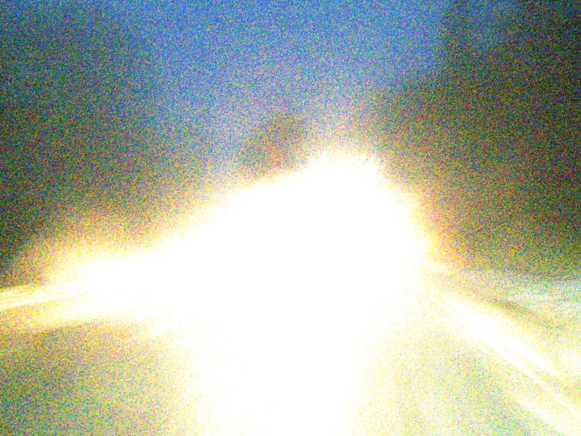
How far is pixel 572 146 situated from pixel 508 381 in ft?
90.9

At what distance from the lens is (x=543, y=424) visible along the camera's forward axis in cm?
688

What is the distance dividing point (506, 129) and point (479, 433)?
3128 centimetres

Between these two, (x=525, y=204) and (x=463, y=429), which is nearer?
(x=463, y=429)

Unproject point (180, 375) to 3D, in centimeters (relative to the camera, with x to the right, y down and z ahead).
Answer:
(-110, 152, 908)

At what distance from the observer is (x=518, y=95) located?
35.9 metres

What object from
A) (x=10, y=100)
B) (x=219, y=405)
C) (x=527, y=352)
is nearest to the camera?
(x=219, y=405)

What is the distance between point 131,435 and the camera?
6453mm

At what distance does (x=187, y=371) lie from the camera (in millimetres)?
9282

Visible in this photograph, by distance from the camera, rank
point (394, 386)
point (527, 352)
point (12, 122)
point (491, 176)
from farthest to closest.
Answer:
point (491, 176) > point (12, 122) > point (527, 352) > point (394, 386)

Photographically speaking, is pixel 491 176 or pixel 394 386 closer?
pixel 394 386

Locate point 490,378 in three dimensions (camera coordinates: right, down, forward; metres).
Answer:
(2.07, 1.59, 9.06)

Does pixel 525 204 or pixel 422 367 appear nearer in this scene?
pixel 422 367

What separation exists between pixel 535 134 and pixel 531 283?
13596 millimetres

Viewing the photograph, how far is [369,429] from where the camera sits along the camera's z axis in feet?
22.3

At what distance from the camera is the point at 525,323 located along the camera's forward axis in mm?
12994

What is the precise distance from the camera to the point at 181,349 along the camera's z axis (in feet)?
37.1

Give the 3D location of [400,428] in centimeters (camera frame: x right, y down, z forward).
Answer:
(82, 150, 657)

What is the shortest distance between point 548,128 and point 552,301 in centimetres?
1831

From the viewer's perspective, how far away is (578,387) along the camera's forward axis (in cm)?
843

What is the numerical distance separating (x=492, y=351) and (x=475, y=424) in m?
4.38

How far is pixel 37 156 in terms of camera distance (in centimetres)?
2015

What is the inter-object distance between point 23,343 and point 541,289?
11886mm
